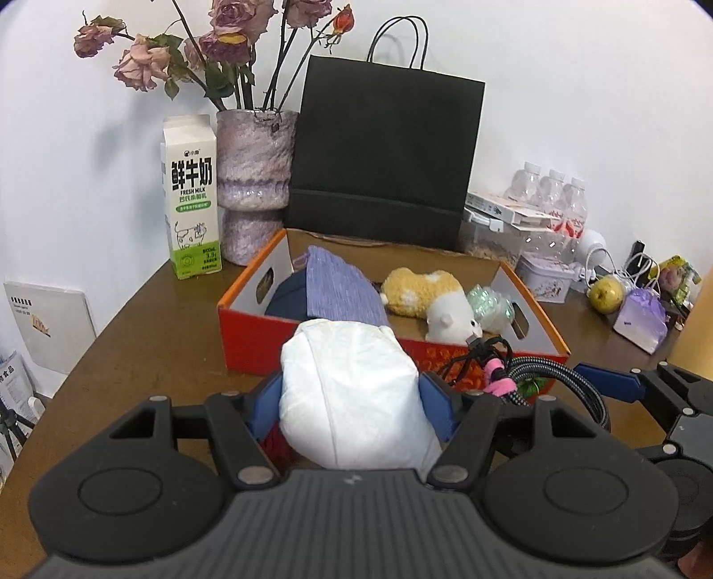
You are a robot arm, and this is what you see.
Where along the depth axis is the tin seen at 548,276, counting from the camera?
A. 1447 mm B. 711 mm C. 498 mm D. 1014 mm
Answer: C.
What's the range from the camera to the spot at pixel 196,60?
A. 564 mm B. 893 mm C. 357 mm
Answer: C.
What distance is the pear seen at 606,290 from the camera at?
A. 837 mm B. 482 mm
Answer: B.
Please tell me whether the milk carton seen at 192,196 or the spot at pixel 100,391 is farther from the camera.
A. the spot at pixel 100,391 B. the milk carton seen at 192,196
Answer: B.
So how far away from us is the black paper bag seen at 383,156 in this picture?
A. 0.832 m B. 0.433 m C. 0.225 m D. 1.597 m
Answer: B.
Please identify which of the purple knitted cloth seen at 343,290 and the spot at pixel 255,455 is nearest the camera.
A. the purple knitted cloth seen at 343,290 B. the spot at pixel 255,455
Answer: B.
